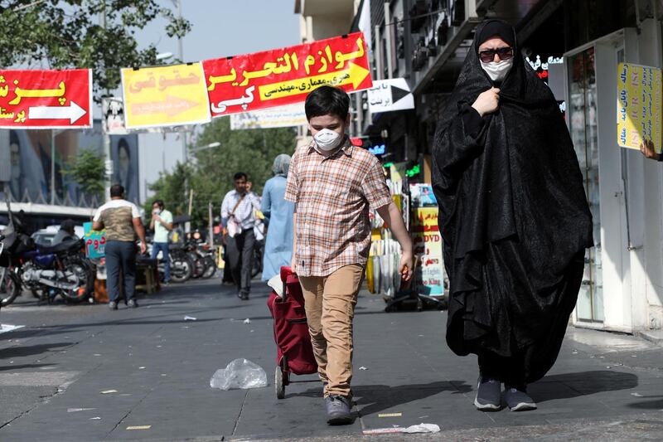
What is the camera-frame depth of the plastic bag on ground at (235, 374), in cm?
697.5
